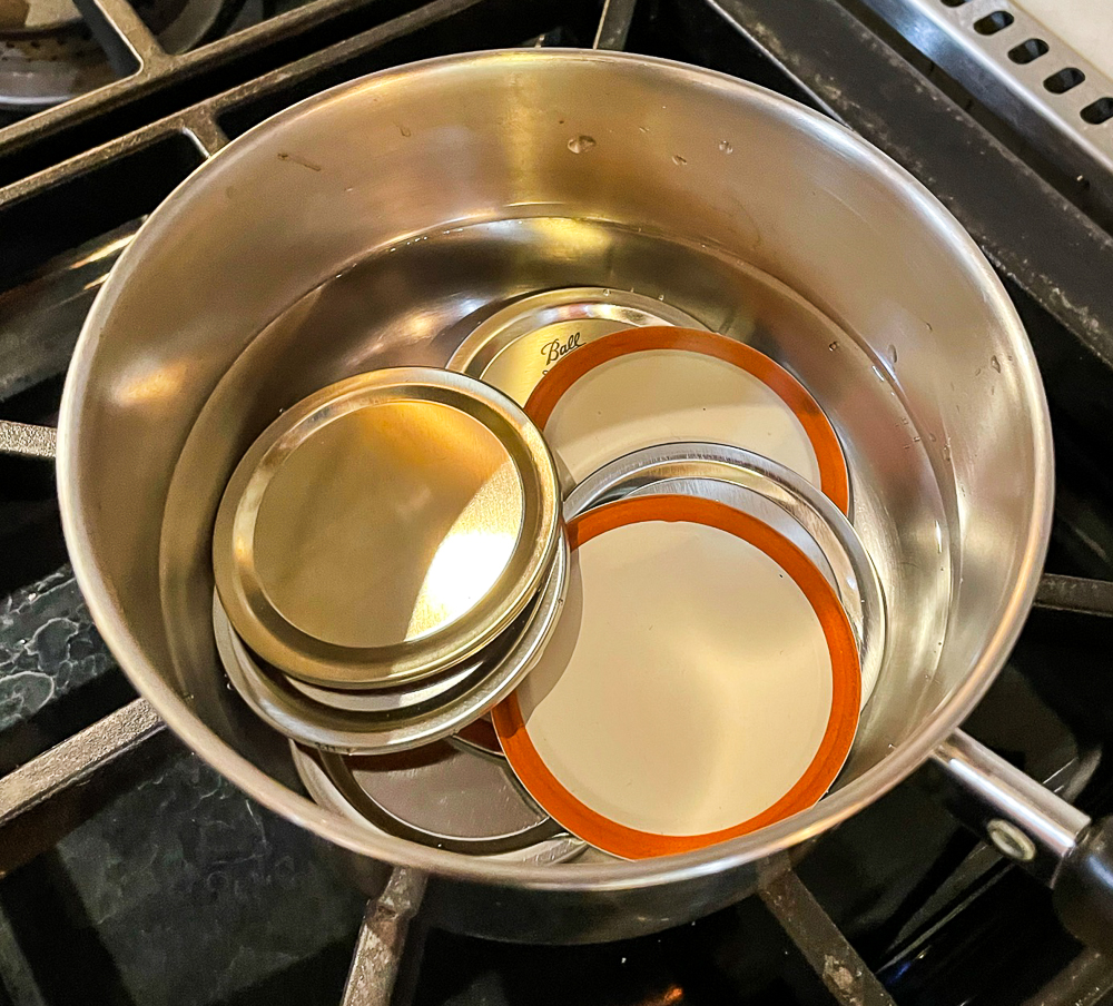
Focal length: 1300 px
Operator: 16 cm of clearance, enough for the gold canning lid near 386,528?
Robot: yes
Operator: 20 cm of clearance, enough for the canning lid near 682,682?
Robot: yes
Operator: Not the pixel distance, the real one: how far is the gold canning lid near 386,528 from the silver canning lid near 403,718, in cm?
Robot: 3.9 cm
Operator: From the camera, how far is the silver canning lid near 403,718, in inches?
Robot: 9.5 in
